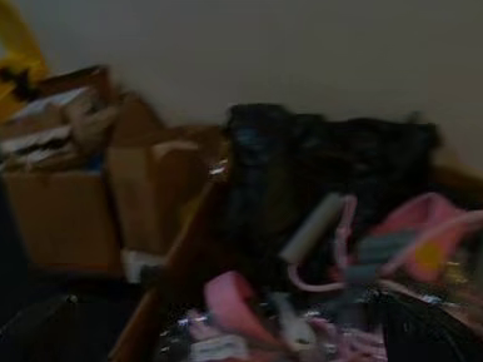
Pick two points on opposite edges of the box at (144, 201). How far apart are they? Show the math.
Actual span ≈ 24.9 cm
Edge pixels: (128, 247), (172, 128)
Span in pixels = √((172 − 128)² + (247 − 128)²) = 127 px
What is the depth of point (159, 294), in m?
0.687
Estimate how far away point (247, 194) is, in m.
0.698
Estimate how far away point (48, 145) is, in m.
0.981
